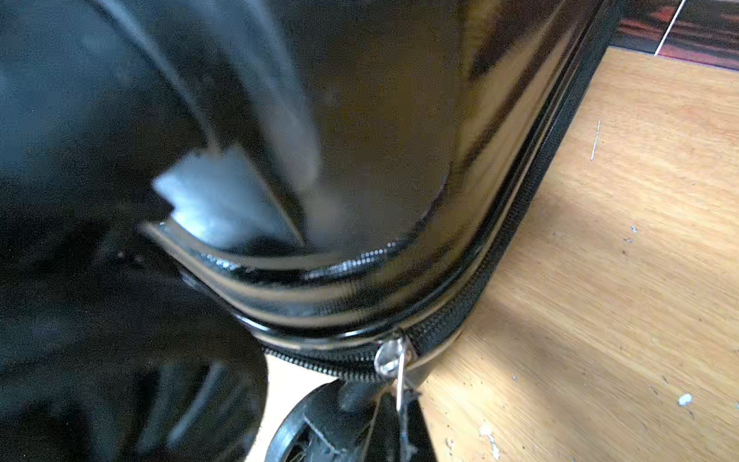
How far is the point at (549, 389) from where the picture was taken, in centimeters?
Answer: 17.0 centimeters
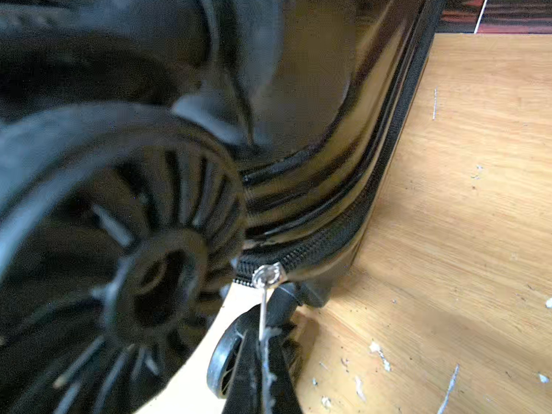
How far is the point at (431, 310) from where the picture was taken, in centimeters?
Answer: 18.7 centimeters
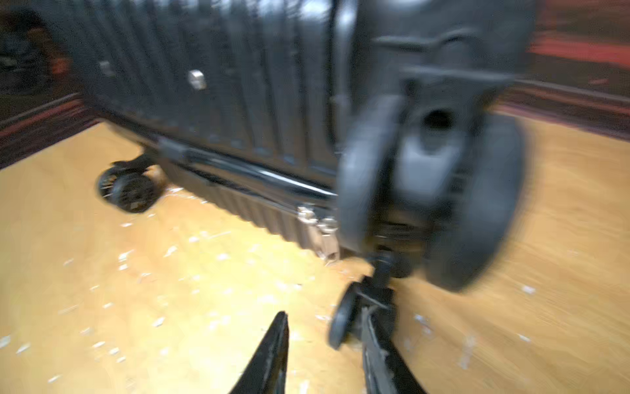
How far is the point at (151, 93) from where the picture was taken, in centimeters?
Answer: 17.0 centimeters
